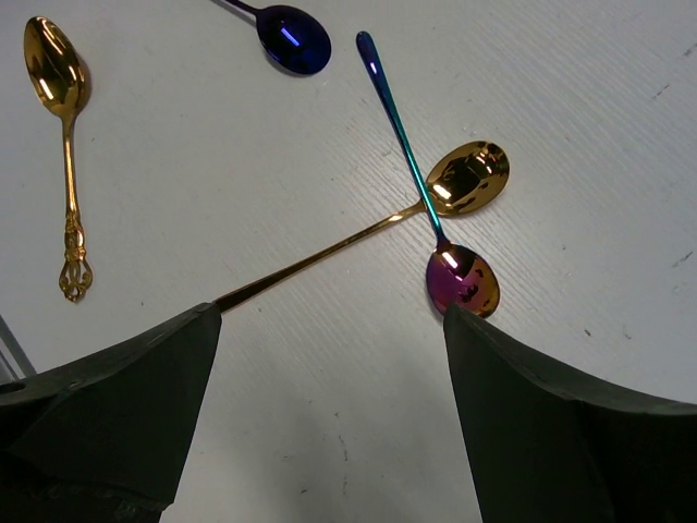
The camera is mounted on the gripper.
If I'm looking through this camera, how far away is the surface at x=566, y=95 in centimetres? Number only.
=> 26.7
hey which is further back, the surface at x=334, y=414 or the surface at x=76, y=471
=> surface at x=334, y=414
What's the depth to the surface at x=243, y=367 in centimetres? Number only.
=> 27.7
